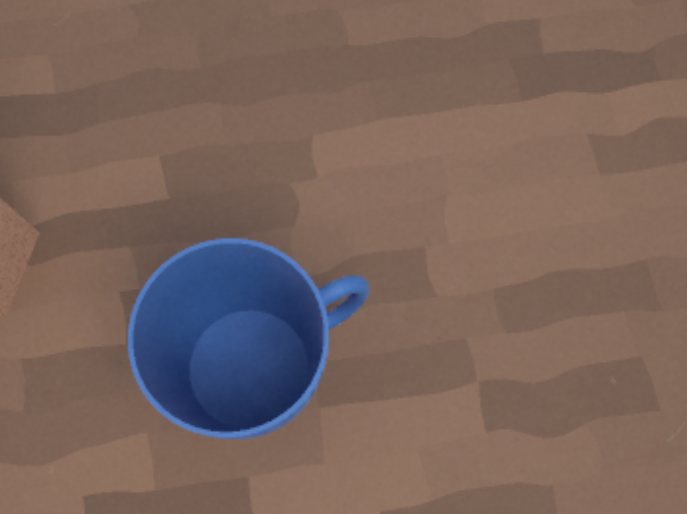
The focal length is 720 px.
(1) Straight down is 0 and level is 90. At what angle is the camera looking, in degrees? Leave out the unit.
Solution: 17
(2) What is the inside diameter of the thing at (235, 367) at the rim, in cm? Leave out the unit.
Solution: 9
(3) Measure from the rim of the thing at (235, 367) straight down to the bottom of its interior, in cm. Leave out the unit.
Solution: 12
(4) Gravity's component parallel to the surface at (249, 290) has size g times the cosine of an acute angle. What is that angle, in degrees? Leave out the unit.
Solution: 6
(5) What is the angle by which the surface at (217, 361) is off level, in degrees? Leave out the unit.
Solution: 0
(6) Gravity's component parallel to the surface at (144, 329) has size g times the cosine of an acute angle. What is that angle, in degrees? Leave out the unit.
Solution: 1
